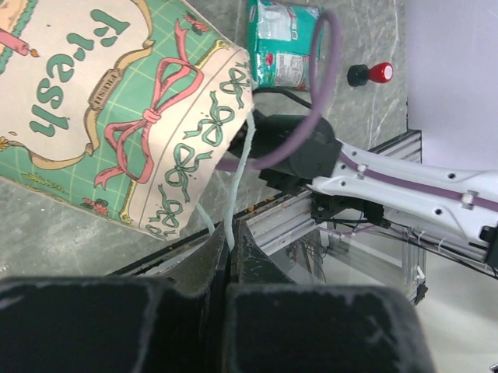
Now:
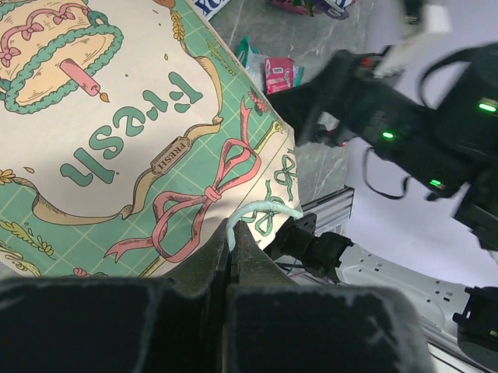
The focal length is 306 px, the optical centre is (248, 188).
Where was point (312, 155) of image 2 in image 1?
[358, 101]
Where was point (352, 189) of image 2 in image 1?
[419, 132]
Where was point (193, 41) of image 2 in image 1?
out of view
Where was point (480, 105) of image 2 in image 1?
out of view
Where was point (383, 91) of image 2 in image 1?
out of view
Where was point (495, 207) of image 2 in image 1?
out of view
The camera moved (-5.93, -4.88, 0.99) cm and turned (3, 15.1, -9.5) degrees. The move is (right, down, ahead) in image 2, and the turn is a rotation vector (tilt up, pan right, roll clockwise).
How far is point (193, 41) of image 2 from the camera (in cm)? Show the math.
Match in image 1: out of view, so can't triangulate
Depth ≈ 17.1 cm
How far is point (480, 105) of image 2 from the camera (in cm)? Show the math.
Match in image 1: out of view, so can't triangulate
Depth ≈ 20.7 cm
